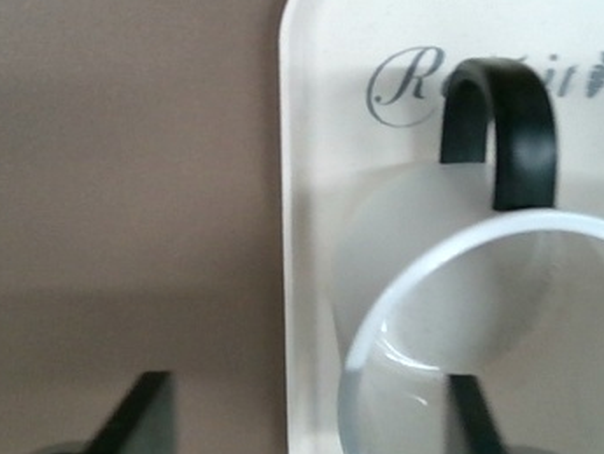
(1) Which side of the handle near (498, 92) is its far side from the gripper, right or left, as the camera sees it?
Solution: right
(2) If an editor dragged the two together until they overlapped, respecting occlusion by depth, which of the handle near (498, 92) or the cup near (459, 276) would stay fully visible?
Solution: the handle
(3) Sideways bump of the handle near (498, 92) with the gripper: leading edge is right or left, camera view?
Solution: right
